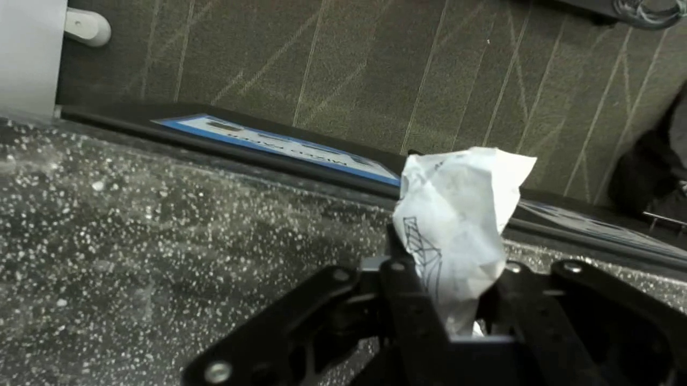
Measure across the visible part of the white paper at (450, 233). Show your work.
Real span ~ 3.9 cm
Opposite edges: (393, 217), (502, 249)
Span in the image = sqrt((502 - 393)**2 + (249 - 217)**2) = 114 px
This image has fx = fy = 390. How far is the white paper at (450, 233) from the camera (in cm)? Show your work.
Distance from the camera = focal length * real span / span in the image = 390 * 3.9 / 114 = 13.3 cm
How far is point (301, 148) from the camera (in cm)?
54.3
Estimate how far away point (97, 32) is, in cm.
92.9
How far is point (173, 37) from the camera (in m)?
0.98
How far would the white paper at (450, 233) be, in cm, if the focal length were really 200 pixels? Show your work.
Distance from the camera = focal length * real span / span in the image = 200 * 3.9 / 114 = 6.8 cm
